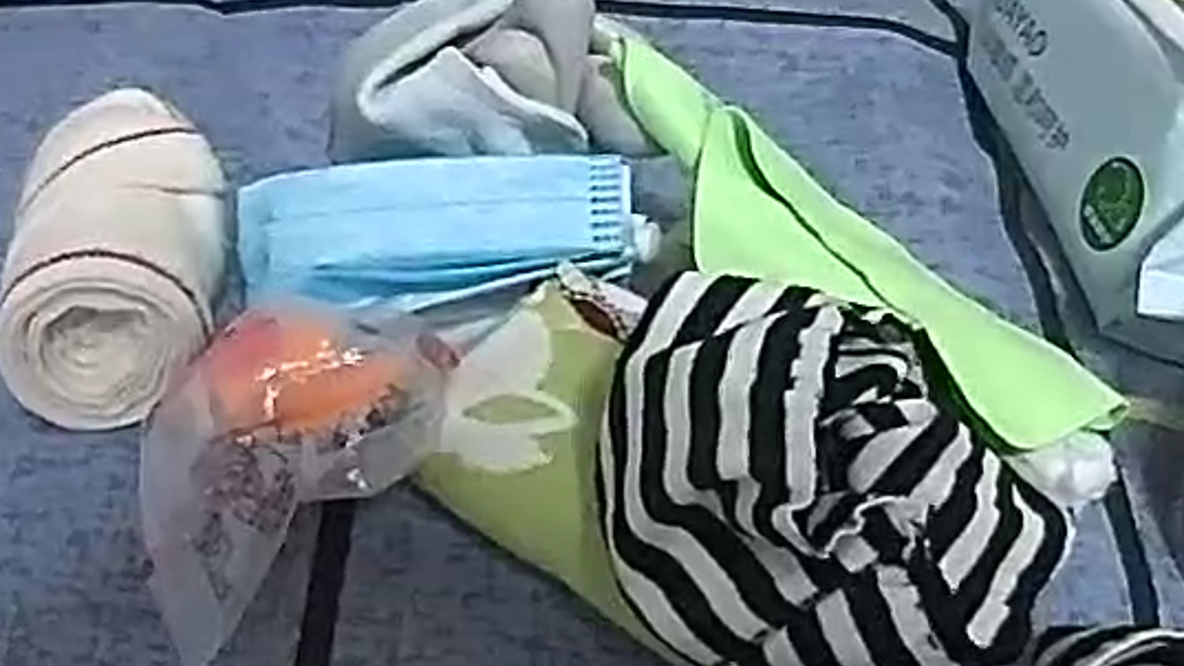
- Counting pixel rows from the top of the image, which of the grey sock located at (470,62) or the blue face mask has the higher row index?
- The blue face mask
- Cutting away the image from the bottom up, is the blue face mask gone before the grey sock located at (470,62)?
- Yes
